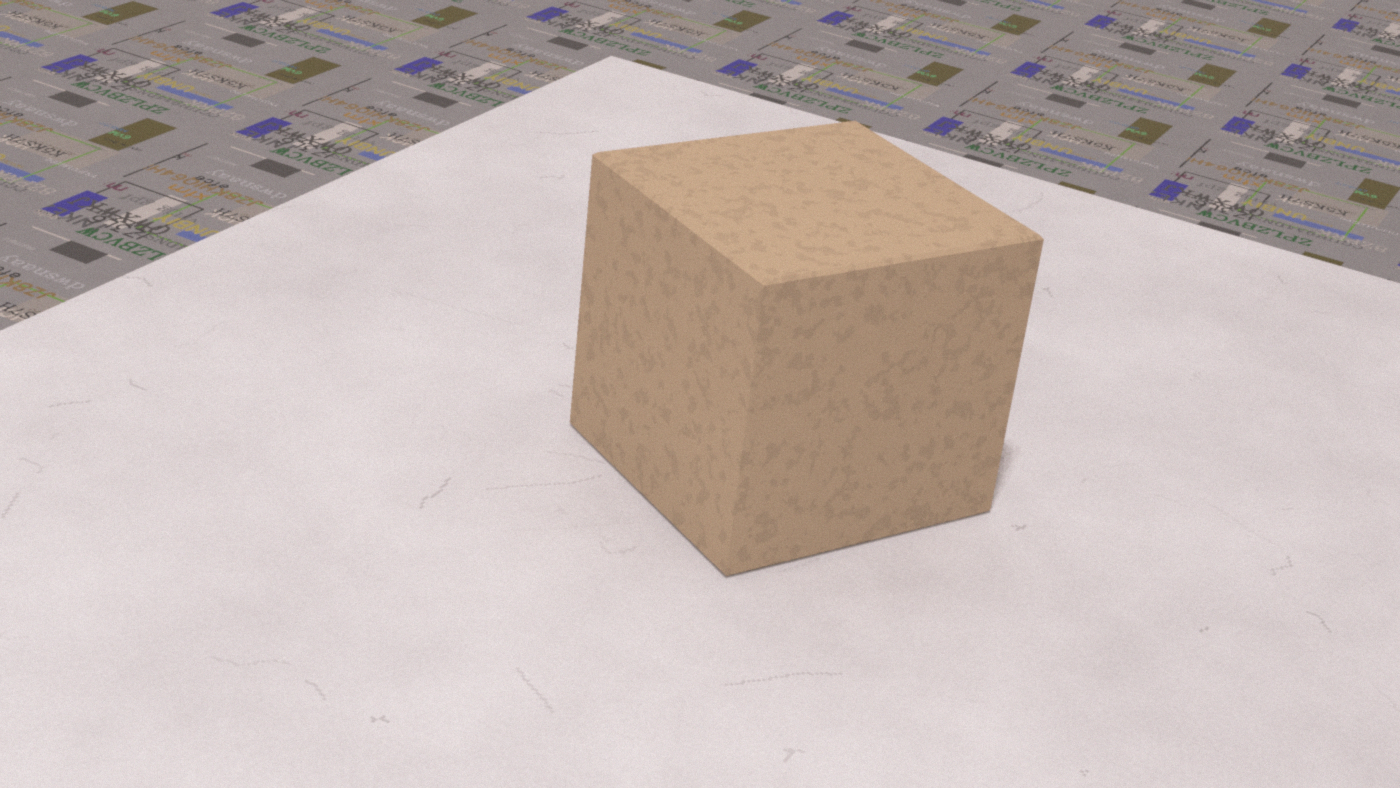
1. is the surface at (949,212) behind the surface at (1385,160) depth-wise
No
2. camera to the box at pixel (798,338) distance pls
0.375 m
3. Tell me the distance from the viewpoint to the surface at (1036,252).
0.398 m
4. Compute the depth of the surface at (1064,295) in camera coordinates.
0.527 m
